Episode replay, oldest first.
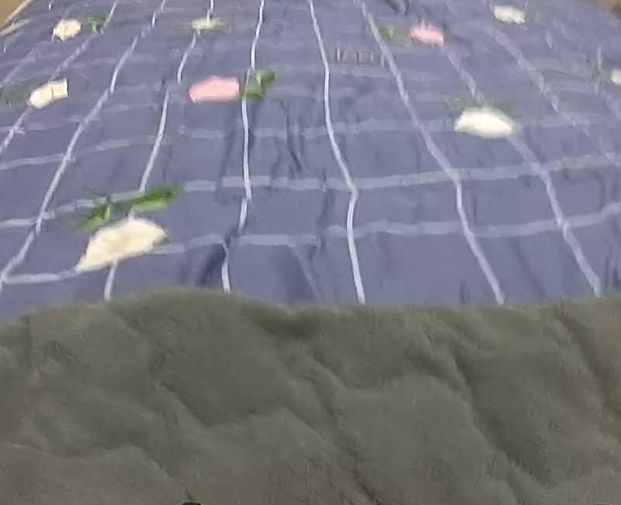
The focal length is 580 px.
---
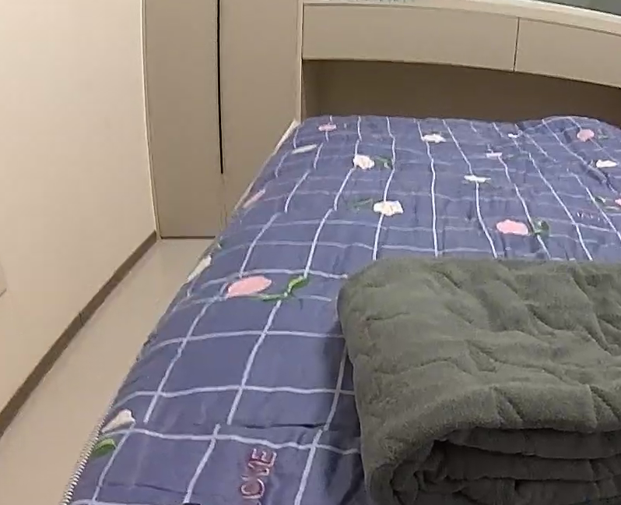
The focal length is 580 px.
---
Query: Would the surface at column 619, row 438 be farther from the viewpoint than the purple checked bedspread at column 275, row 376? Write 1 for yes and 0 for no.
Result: 0
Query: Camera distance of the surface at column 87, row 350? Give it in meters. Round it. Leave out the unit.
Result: 1.49
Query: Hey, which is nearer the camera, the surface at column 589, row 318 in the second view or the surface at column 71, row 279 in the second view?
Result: surface at column 589, row 318 in the second view
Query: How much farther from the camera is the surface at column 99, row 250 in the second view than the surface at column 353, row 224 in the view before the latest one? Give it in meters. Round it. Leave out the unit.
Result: 1.38
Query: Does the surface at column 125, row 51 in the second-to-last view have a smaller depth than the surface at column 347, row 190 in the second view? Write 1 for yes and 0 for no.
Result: 1
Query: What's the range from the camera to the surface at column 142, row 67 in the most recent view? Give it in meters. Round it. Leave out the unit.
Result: 1.91
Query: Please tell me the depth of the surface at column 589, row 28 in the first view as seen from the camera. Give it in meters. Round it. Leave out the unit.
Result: 0.74
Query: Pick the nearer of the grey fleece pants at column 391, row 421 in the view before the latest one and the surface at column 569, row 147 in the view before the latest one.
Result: grey fleece pants at column 391, row 421 in the view before the latest one
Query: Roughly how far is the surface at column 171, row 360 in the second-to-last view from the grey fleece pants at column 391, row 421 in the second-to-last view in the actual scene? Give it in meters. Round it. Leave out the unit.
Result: 0.08
